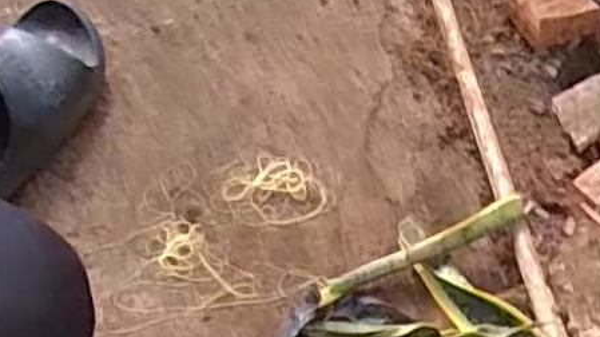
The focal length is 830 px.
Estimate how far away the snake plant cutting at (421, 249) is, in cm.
80.2
